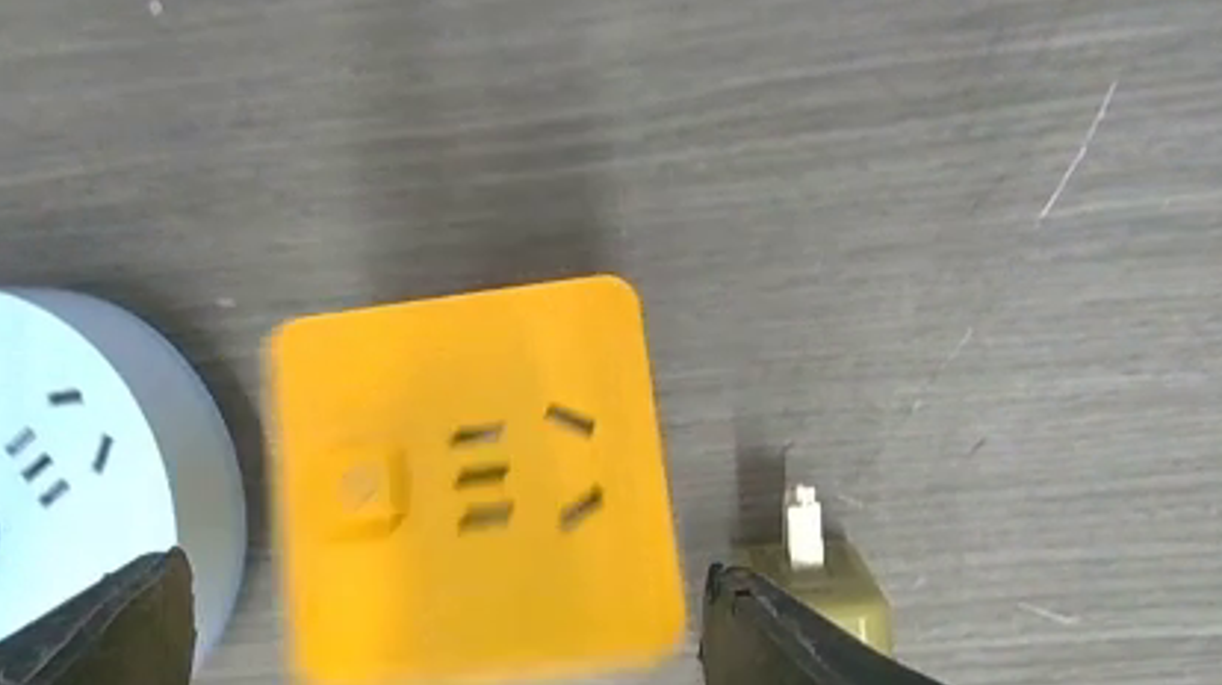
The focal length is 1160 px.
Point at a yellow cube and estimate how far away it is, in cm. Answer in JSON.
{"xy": [476, 535], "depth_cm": 17.5}
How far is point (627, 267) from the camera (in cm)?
24.3
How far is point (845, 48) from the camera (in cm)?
22.8
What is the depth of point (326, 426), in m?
0.181
